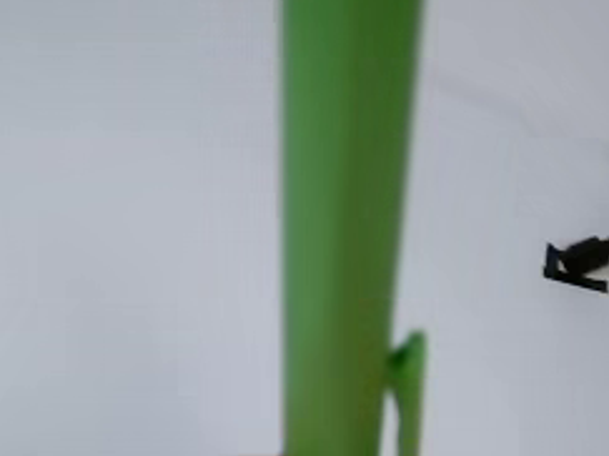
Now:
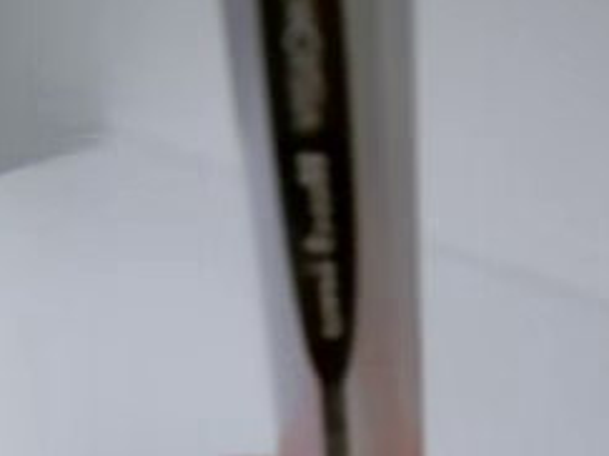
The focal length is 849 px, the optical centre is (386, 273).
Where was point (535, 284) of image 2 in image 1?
[457, 83]
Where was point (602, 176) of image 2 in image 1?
out of view
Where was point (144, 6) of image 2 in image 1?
out of view
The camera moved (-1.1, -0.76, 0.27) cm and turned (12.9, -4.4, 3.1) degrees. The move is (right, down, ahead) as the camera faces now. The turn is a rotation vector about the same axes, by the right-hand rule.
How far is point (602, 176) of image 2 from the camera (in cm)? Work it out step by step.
Match in image 1: out of view, so can't triangulate
Depth by eye ≈ 48.5 cm
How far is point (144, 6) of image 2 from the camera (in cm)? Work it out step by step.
Match in image 1: out of view, so can't triangulate
Depth by eye ≈ 59.7 cm
